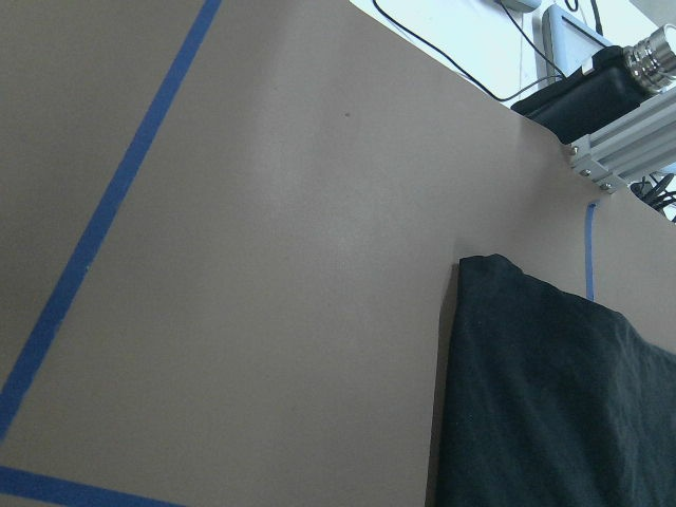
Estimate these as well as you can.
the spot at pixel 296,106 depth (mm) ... 354
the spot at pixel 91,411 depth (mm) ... 232
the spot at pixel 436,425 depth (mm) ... 326
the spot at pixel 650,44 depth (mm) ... 443
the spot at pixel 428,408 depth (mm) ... 327
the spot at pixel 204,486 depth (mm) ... 246
